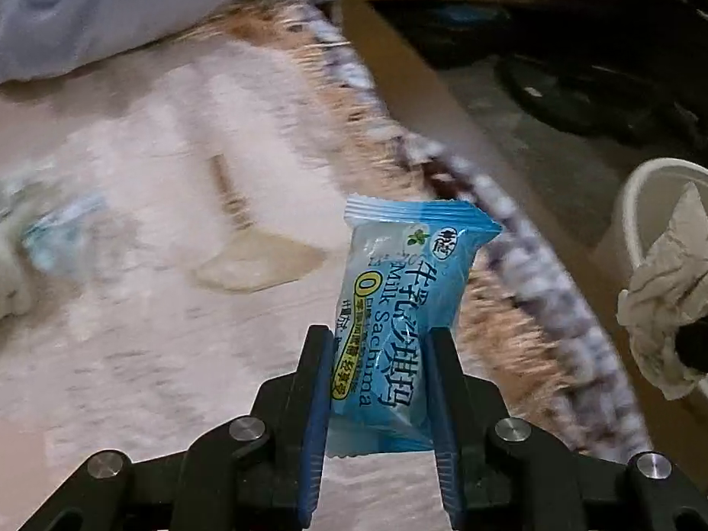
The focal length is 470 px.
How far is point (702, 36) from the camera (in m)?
1.01
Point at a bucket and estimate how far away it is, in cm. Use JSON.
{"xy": [652, 197], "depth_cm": 36.7}
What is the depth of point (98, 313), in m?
0.22
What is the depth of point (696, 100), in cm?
114.0
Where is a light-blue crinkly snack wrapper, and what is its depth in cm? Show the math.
Pixel: (411, 252)
Edges: (402, 451), (424, 202)
Apparent span = √((424 − 402)² + (451 − 202)²) = 250 px
True span ≈ 6.9 cm
Distance from the camera = focal length × true span / apparent span = 470 × 6.9 / 250 = 13.0 cm
